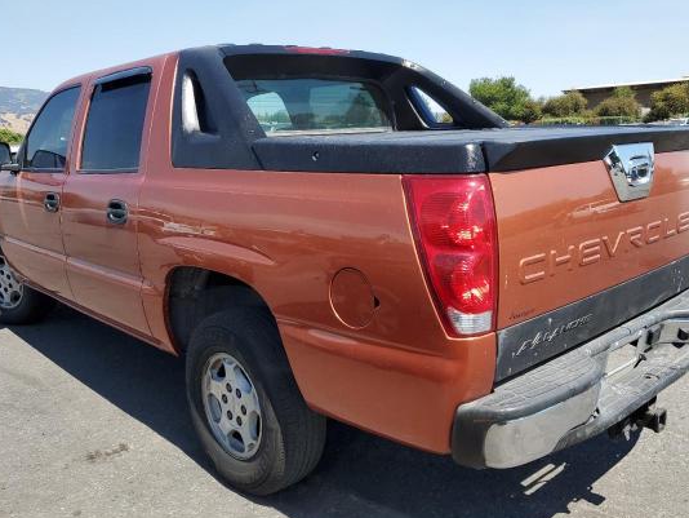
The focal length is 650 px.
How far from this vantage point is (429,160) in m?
1.94

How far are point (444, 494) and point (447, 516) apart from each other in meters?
0.16

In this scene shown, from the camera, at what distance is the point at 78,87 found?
401 cm

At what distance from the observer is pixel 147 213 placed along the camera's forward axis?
301cm

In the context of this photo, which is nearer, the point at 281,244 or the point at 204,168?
the point at 281,244

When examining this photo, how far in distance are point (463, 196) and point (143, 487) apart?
201 centimetres

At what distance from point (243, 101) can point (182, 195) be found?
1.58ft

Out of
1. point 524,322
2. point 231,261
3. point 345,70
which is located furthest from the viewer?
point 345,70

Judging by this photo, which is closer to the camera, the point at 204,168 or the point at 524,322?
the point at 524,322

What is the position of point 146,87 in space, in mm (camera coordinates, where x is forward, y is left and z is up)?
(3303, 1009, 874)

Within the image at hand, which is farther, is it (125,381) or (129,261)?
(125,381)

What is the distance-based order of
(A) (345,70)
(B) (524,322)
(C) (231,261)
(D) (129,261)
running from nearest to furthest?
(B) (524,322)
(C) (231,261)
(D) (129,261)
(A) (345,70)

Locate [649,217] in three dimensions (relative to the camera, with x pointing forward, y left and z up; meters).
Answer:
(2.56, -1.20, 0.16)

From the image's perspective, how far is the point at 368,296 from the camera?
6.84ft

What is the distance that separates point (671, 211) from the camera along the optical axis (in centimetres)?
271

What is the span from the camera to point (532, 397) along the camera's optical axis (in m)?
1.99

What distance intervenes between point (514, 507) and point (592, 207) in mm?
1301

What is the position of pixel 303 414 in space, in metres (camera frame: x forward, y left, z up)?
(2.56, 0.16, -0.61)

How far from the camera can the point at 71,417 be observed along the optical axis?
3.62 m

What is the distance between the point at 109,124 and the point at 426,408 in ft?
8.31

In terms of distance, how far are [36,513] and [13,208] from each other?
2.51 meters

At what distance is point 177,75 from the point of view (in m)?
3.09

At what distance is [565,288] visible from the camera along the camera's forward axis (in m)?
2.20
